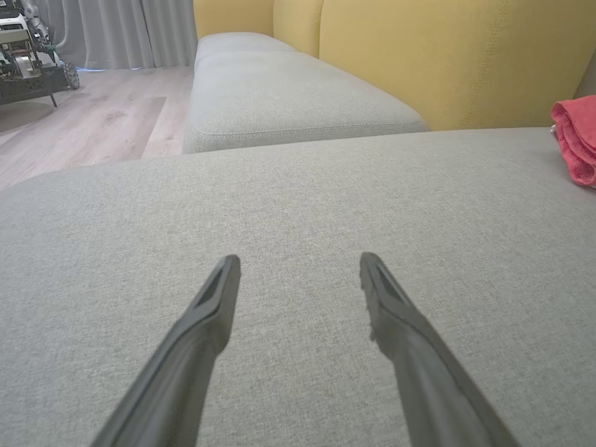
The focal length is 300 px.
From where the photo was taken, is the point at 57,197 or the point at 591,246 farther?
the point at 57,197

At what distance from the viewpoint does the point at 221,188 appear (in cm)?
32.3

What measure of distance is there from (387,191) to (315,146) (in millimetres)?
160

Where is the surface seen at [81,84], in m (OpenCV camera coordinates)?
(-1.839, -1.185, 2.551)

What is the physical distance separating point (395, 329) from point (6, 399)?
0.686 ft

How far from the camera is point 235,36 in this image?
2.118m

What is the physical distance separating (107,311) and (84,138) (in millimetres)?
1678

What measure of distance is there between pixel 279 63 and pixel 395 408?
116.4 centimetres

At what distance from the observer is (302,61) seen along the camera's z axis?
3.875 ft

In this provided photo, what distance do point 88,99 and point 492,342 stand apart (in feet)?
8.923

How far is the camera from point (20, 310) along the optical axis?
197mm

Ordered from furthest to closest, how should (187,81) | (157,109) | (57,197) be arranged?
(187,81) > (157,109) > (57,197)

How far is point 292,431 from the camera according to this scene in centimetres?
14.6

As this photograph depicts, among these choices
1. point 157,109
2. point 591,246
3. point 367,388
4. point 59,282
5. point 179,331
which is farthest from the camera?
point 157,109

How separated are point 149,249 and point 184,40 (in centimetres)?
369.8

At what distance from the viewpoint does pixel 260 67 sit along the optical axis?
100.8 cm

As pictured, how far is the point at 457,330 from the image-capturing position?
18.8 cm

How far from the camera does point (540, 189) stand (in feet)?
1.043

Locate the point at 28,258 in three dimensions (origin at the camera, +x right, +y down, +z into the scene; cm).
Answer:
(-22.1, 2.9, 24.0)

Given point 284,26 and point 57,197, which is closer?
point 57,197

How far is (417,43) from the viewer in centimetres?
77.3

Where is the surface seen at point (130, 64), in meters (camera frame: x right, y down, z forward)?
(-1.764, -1.677, 3.194)

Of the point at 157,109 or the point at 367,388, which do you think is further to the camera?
the point at 157,109
